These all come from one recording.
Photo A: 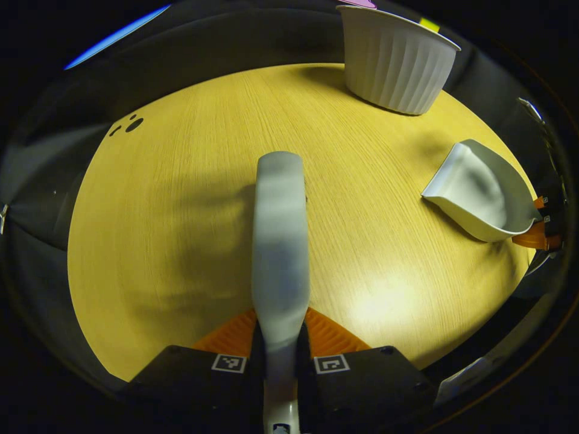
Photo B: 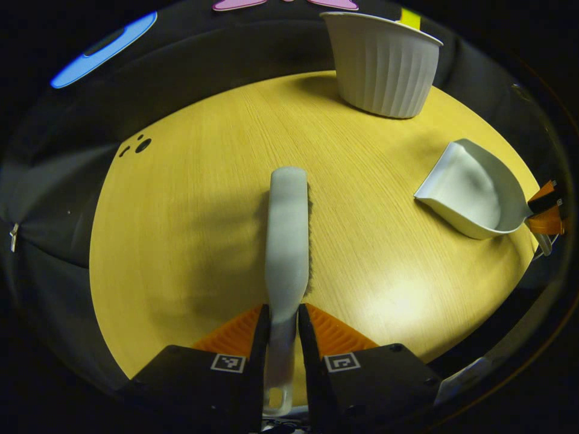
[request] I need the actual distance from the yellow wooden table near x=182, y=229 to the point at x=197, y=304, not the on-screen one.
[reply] 11.9 cm.
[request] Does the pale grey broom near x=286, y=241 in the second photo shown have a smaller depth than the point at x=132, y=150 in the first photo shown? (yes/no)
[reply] Yes.
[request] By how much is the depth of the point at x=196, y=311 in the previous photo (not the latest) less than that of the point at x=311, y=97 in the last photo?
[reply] 18.9 cm.
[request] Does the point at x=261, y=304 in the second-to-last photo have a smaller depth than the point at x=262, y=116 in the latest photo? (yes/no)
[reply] Yes.
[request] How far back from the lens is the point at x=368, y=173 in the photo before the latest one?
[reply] 21.7 cm.
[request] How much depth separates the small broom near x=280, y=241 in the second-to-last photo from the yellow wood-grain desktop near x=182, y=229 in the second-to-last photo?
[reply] 8.2 cm.
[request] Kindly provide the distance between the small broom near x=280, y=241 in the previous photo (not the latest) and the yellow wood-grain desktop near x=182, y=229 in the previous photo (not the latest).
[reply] 14.2 cm.
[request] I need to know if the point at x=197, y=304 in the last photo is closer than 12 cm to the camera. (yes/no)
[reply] No.
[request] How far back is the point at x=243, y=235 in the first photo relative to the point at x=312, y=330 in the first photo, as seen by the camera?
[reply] 9.1 cm.
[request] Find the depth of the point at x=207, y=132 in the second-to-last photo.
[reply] 25.8 cm.
